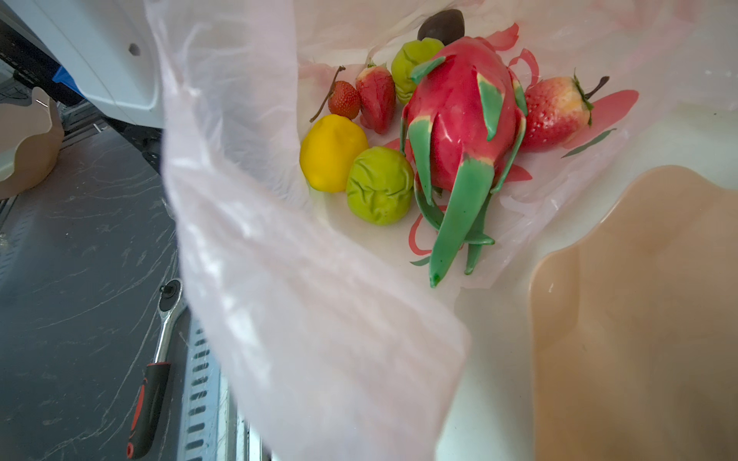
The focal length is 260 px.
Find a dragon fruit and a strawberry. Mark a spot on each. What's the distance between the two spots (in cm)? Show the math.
Dragon fruit: pixel (465, 112), depth ≈ 17.3 cm
Strawberry: pixel (375, 85), depth ≈ 28.4 cm
Offset in the image plane ≈ 9.5 cm
Depth offset = 28.4 − 17.3 = 11.1 cm
Straight-line distance = √(offset in the image plane² + depth offset²) = √(9.5² + 11.1²) = 14.6 cm
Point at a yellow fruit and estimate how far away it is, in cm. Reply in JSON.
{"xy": [334, 141], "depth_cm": 25.3}
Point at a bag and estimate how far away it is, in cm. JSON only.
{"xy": [352, 381], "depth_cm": 8.1}
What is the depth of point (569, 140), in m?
0.226
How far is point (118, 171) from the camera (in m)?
0.418
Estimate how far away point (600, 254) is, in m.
0.168
